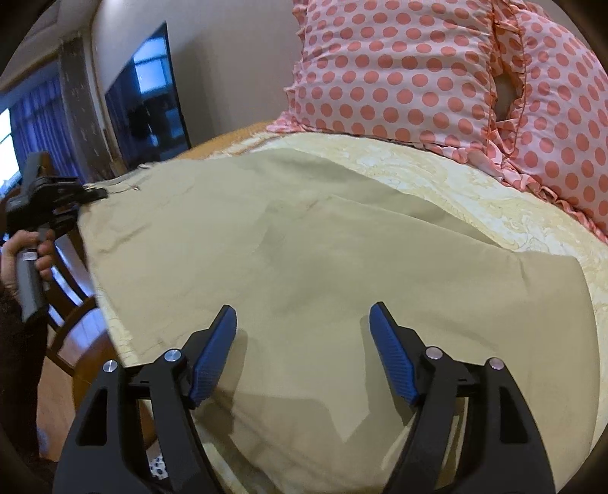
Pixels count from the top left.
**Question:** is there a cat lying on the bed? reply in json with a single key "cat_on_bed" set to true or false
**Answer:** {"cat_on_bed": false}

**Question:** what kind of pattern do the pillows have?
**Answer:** reddish polka dots

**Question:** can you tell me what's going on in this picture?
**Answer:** a piece of plain khaki cloth is spread out on a bed, with a hand-held gripper holding its far left corner and another gripper's fingers in the foreground.

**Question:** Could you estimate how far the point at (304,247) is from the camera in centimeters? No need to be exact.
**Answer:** 18

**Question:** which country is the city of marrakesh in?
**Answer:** morocco

